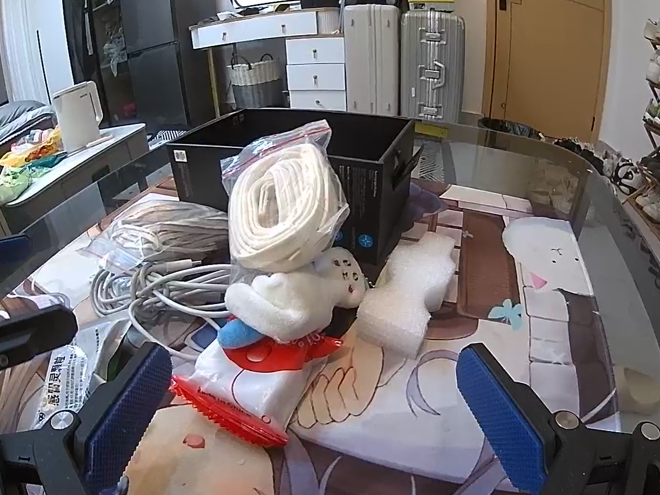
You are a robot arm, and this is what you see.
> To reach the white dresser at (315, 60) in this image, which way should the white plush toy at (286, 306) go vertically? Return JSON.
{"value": "up"}
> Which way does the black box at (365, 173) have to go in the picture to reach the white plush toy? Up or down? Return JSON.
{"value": "down"}
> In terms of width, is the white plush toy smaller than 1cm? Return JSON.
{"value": false}
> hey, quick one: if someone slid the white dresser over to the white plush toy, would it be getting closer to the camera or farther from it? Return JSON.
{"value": "closer"}
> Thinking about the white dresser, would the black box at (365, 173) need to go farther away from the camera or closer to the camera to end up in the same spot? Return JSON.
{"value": "farther"}
